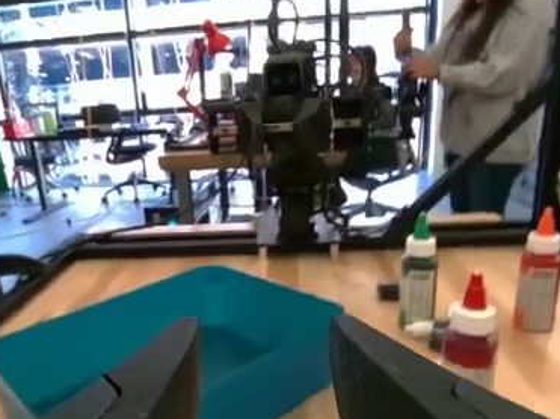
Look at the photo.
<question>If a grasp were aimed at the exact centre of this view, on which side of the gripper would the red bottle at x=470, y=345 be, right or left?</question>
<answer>Right.</answer>
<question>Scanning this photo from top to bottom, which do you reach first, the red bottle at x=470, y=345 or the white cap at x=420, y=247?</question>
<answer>The white cap.</answer>
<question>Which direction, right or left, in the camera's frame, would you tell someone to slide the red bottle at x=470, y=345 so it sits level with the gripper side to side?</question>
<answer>Left.</answer>
